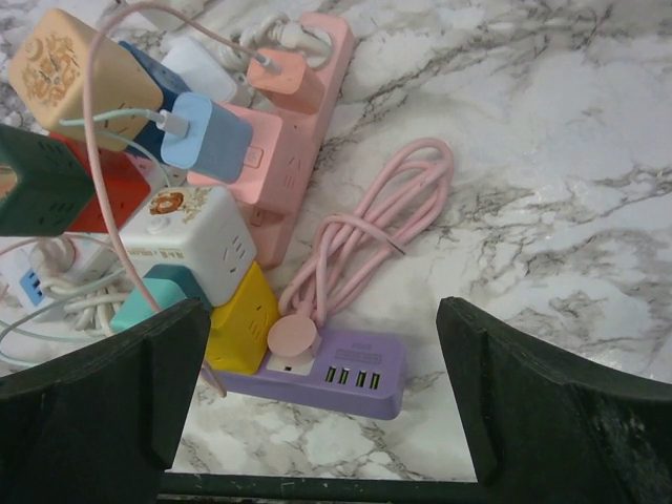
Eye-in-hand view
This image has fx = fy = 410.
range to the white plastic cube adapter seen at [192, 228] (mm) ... 231
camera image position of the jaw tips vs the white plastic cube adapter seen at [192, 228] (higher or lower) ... lower
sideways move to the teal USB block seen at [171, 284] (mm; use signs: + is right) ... -85
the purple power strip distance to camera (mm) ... 279
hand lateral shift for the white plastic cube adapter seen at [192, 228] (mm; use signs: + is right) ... -75
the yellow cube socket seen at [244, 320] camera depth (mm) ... 274
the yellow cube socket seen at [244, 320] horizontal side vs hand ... left
